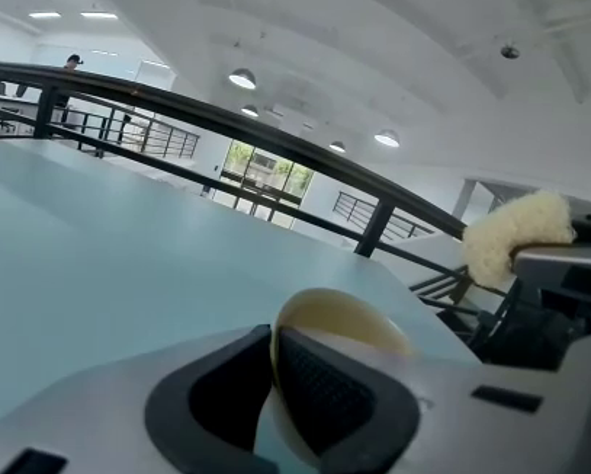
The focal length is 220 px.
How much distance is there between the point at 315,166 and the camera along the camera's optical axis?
0.71 m

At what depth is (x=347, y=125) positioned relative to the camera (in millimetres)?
6615

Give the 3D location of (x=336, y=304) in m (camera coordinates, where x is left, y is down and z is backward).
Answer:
(-0.027, 0.045, -0.145)

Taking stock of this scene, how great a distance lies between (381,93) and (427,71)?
1344 mm

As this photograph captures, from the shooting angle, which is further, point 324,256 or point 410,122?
point 410,122

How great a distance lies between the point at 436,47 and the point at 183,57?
4.93m

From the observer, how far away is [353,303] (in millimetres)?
147

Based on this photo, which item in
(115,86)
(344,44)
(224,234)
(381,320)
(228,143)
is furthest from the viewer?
(228,143)

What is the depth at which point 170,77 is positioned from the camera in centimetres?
411.7

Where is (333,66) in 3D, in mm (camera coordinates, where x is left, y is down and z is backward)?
(-907, -3697, -4025)

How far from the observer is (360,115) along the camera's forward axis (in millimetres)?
5737

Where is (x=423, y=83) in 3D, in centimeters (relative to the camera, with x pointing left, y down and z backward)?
(-261.9, -297.1, -352.8)

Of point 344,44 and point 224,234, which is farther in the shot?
point 344,44

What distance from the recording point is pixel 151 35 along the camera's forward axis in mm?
2313

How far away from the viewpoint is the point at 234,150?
7414 mm

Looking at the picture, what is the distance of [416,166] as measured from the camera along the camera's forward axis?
5443 millimetres

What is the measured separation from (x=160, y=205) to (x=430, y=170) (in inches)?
233.76

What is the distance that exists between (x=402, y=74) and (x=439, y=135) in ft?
6.34

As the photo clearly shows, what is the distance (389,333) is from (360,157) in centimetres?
822.0

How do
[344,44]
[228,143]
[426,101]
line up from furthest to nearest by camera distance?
[228,143]
[426,101]
[344,44]

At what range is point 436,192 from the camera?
15.144 feet

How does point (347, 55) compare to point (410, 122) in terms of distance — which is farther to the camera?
point (410, 122)

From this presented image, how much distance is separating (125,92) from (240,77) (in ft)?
12.04
